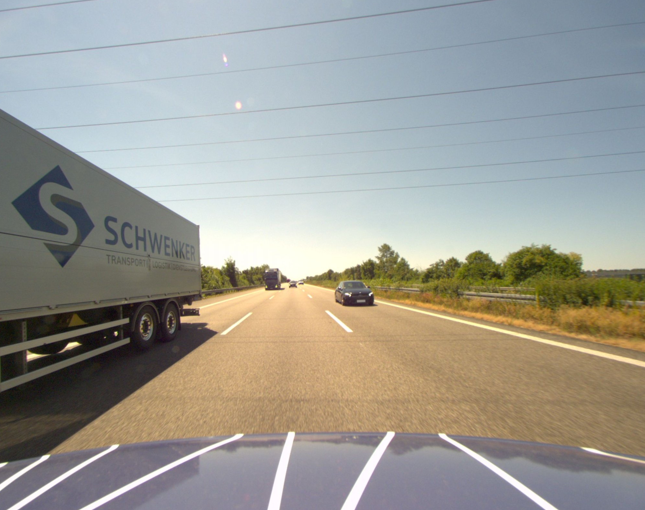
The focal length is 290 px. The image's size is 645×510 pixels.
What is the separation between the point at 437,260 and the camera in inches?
2649

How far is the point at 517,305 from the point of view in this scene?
11036 mm

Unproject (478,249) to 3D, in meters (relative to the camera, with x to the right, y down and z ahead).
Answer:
(26.44, -0.68, 54.43)

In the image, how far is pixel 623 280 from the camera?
8531 mm

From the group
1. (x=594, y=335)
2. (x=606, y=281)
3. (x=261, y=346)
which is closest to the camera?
(x=261, y=346)

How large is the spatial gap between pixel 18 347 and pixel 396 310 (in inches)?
557

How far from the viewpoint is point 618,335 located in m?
7.41

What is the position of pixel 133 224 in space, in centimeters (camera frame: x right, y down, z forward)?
(-392, -62, 573)

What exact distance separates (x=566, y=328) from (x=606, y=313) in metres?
0.87

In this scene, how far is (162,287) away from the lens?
6.87m

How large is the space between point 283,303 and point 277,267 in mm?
35099

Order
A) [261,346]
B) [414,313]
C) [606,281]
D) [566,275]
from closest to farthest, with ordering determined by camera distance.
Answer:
[261,346] → [606,281] → [414,313] → [566,275]

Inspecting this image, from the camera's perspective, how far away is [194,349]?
6873mm

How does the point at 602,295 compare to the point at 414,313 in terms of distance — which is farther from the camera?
the point at 414,313

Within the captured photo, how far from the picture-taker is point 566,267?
36.3 m

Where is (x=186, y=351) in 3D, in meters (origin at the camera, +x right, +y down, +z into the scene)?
(-3.40, 2.37, 6.74)

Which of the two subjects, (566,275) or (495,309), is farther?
(566,275)

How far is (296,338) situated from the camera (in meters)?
8.14

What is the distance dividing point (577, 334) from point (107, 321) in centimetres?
1117

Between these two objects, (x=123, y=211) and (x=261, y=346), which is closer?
(x=123, y=211)

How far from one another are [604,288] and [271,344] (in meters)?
9.36

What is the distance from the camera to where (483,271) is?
49.1 m

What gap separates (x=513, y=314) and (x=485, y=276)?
42247 millimetres
